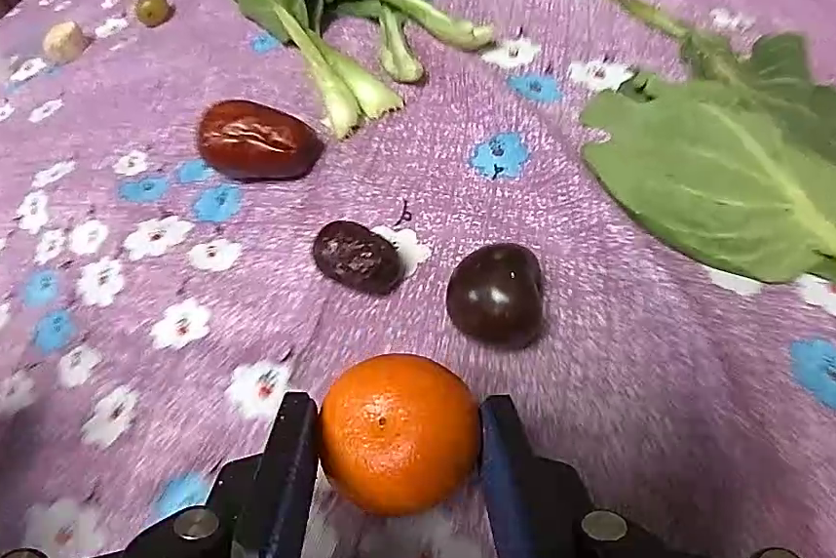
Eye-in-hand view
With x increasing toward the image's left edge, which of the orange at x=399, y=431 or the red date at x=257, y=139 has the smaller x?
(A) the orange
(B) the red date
A
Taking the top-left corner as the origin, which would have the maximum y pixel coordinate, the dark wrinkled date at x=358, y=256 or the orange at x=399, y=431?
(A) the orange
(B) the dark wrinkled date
A
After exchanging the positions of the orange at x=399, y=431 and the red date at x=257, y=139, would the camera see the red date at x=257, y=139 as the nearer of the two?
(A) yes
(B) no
A
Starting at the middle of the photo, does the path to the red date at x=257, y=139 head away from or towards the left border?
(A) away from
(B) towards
B
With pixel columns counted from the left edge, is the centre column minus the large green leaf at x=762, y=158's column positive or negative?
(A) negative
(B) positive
A
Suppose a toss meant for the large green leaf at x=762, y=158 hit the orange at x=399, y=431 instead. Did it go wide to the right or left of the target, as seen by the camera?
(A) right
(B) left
B
